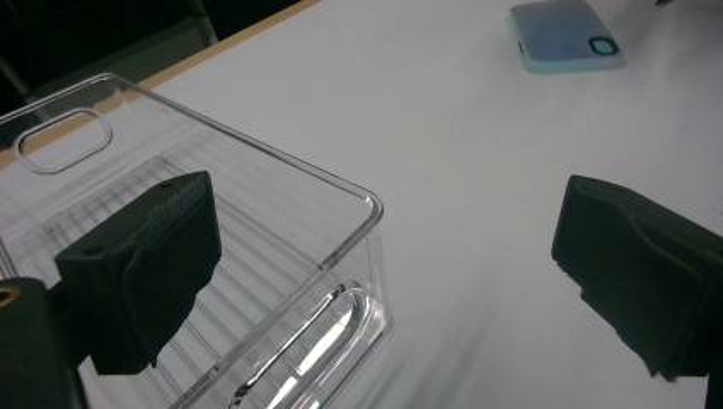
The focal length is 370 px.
* **depth of the tray at (254,266) (inches):** 8.1
* **the phone case at (563,33) depth value (inches):** 13.6
* **true distance the phone case at (563,33) to the tray at (254,266) (inches):** 13.6
